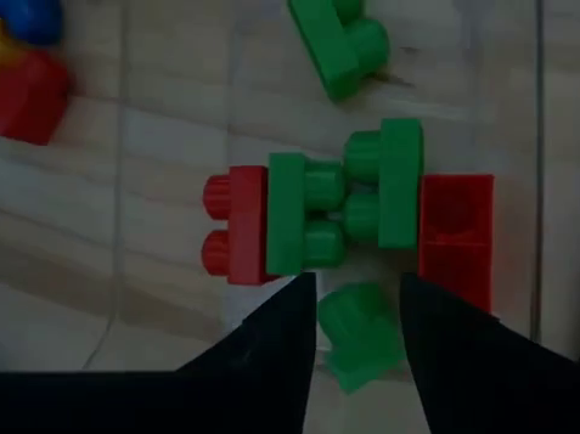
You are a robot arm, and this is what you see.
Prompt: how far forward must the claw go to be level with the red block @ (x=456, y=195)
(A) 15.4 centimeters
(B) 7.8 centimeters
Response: B

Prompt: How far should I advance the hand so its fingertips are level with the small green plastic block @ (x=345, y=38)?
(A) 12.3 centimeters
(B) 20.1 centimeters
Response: A

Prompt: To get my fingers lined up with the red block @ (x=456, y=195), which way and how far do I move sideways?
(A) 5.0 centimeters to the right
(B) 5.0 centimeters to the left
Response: A

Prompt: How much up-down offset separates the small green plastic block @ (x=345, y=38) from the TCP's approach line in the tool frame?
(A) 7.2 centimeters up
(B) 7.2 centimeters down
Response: A

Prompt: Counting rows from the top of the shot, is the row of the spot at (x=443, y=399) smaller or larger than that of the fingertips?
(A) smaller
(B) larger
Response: B

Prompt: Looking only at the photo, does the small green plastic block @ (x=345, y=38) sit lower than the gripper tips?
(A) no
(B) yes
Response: A

